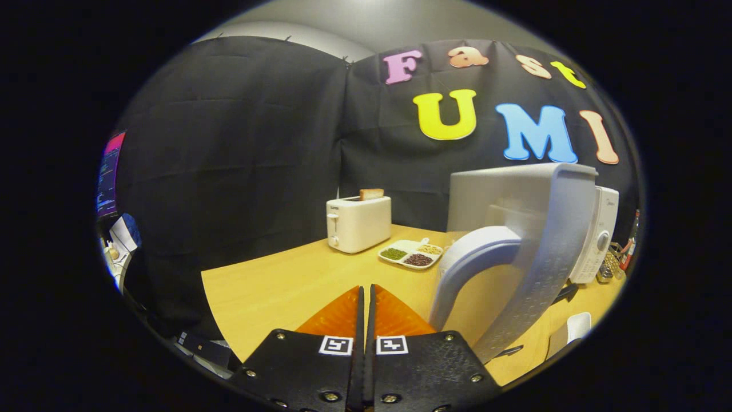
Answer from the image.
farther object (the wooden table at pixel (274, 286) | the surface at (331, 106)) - the surface at (331, 106)
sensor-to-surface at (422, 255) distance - 0.447 m
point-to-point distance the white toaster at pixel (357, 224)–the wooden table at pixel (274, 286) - 0.284 m
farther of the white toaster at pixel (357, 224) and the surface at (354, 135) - the surface at (354, 135)
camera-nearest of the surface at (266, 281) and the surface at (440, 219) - the surface at (266, 281)
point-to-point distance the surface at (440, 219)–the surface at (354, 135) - 0.665 m
